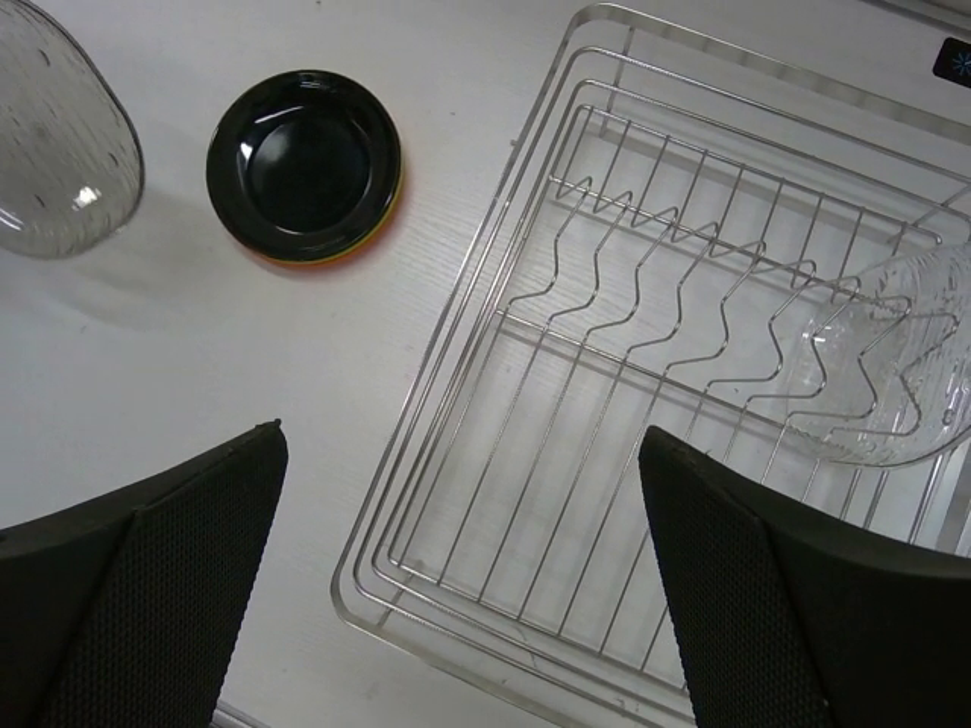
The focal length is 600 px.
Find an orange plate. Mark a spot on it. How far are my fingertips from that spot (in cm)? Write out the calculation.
Where the fingertips would meet: pixel (460, 439), depth ≈ 14.9 cm
Orange plate: pixel (326, 255), depth ≈ 44.4 cm
Ahead = object depth - fingertip depth = 44.4 - 14.9 = 29.5 cm
Right of the fingertips ≈ -11.3 cm
Down from the fingertips ≈ -10.4 cm
Total distance = sqrt(ahead^2 + right^2 + down^2) = sqrt(29.5^2 + (-11.3)^2 + (-10.4)^2) = 33.3 cm
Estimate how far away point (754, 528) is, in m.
0.09
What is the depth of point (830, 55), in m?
0.46
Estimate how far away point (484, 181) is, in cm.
46.7
